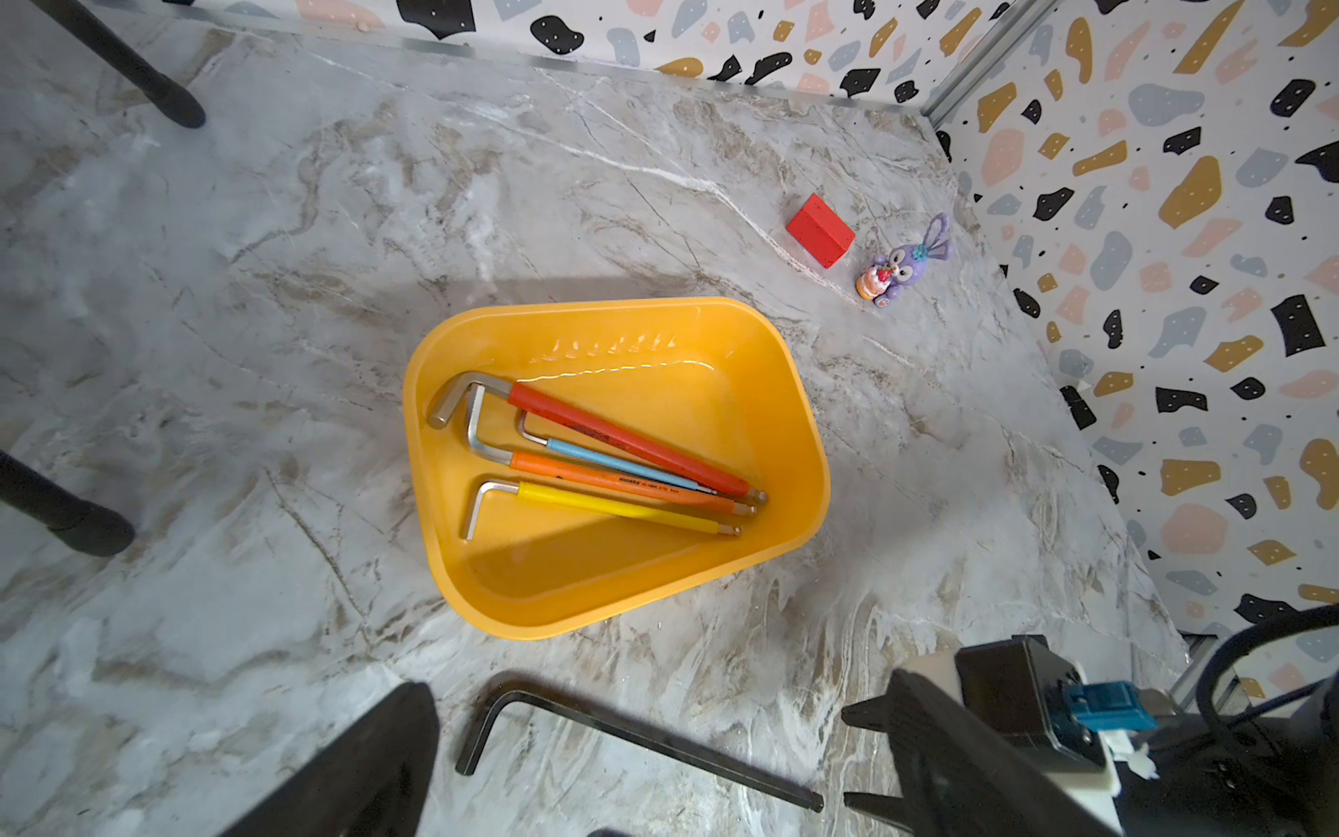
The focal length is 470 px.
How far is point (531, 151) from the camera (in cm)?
36.9
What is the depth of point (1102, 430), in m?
0.605
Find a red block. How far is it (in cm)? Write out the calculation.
Pixel: (820, 231)
Edges: (800, 210), (844, 254)
Size in the image = sqrt((844 - 800)**2 + (254 - 210)**2) = 62 px
Actual size ~ 5.7 cm
Distance = focal length * actual size / size in the image = 470 * 5.7 / 62 = 43.2 cm
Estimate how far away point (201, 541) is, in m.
0.229
